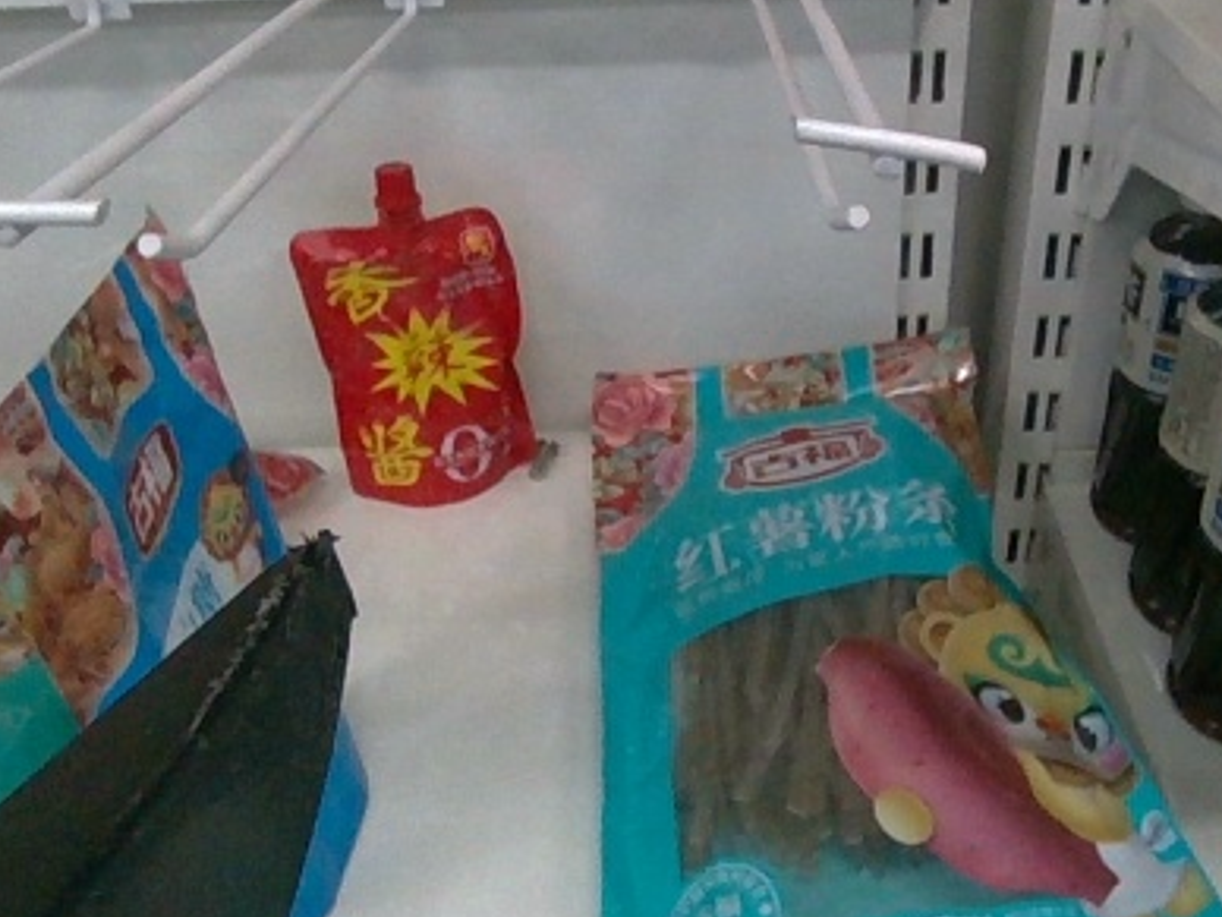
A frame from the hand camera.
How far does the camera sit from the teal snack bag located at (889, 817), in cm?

around 41.7 cm

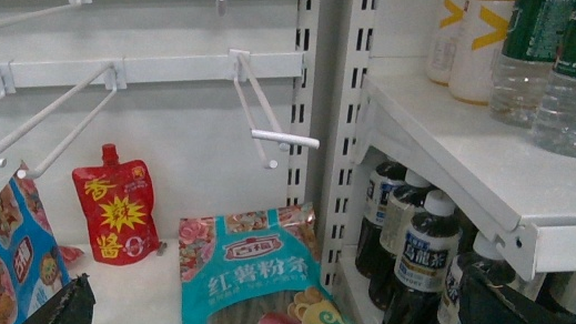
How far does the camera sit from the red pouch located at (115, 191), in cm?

around 59.0 cm

